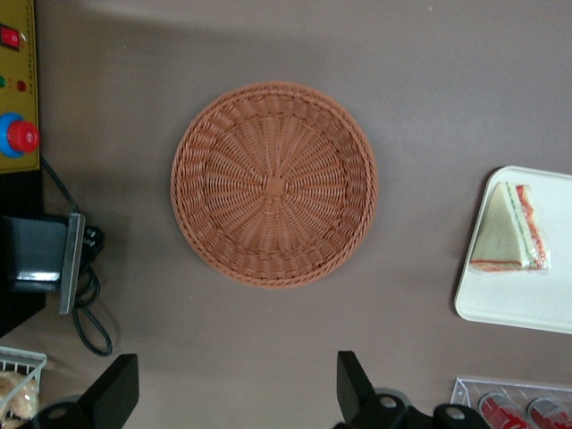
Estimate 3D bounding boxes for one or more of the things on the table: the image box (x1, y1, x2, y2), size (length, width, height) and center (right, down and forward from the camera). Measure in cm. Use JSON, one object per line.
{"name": "round wicker basket", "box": [171, 82, 377, 288], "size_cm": [28.4, 28.3, 5.8], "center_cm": [-1.8, -3.9, 51.9]}

